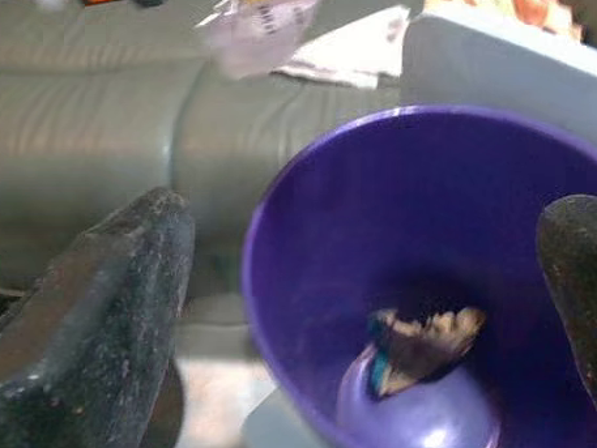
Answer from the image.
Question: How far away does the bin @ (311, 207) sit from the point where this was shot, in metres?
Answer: 0.414

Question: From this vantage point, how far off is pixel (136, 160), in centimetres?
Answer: 63.8

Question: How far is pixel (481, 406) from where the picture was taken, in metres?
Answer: 0.553

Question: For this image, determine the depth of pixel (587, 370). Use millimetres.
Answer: 85

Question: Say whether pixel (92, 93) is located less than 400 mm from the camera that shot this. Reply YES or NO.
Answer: NO

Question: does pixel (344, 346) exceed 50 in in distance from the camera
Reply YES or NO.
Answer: NO

